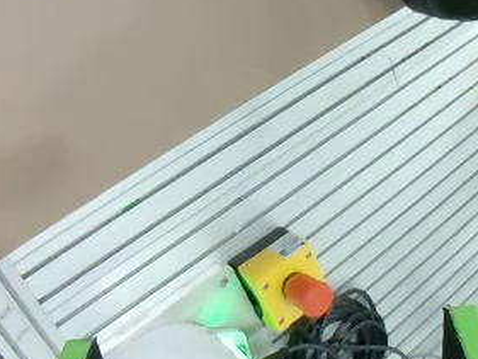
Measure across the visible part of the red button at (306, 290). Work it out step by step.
True size ~ 5.1 cm
Endpoints: (289, 276), (328, 309)
Size in the image = sqrt((328 - 289)**2 + (309 - 276)**2) = 51 px
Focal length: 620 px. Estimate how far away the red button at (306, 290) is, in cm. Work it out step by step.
Distance from the camera = focal length * true size / size in the image = 620 * 5.1 / 51 = 62.0 cm
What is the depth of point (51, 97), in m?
0.38
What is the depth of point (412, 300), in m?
0.83
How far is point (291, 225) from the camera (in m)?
0.69
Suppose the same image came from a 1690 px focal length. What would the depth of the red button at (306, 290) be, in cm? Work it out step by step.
Distance from the camera = focal length * true size / size in the image = 1690 * 5.1 / 51 = 169.0 cm
